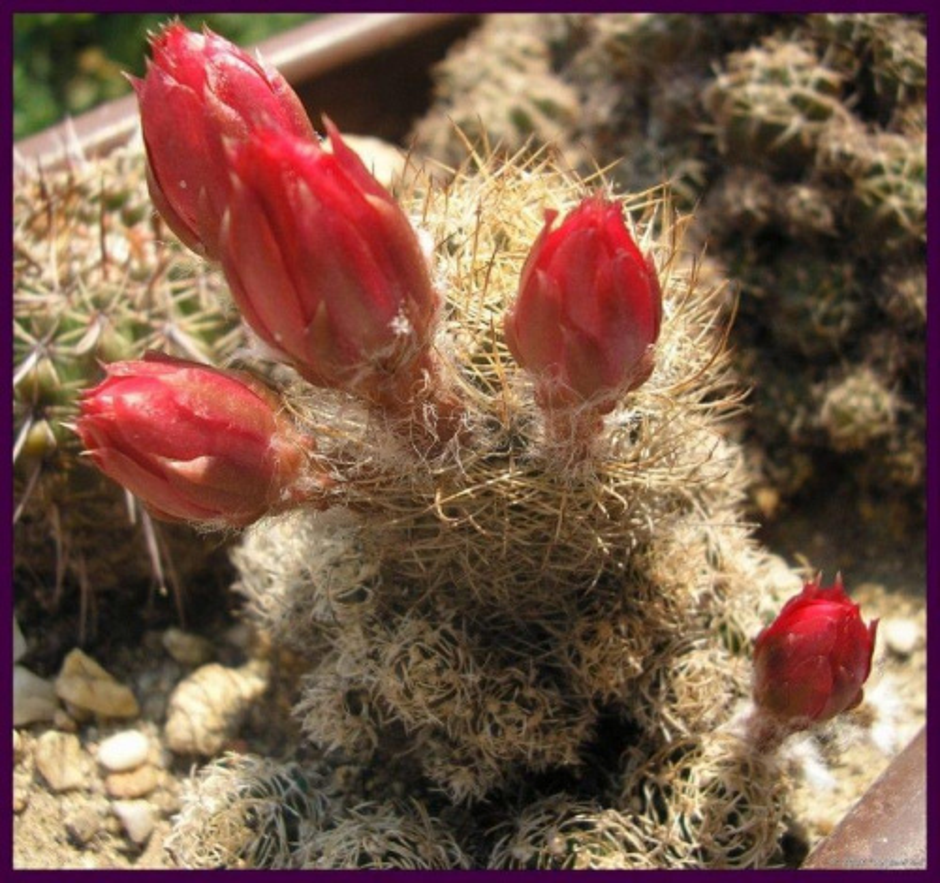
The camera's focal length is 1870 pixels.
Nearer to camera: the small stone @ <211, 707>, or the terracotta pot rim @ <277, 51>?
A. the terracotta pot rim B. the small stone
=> B.
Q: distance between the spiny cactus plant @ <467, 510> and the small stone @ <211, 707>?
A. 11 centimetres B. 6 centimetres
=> B.
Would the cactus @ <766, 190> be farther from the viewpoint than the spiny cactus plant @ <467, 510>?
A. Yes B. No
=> A.
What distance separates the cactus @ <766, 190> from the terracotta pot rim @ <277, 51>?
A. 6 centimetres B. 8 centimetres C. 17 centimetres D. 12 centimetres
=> B.
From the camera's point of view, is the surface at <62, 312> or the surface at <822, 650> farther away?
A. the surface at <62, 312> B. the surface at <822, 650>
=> A.
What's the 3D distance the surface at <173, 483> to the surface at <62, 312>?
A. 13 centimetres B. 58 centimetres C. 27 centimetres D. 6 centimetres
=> D.
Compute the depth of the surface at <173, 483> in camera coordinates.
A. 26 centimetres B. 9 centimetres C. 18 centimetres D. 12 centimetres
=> C.
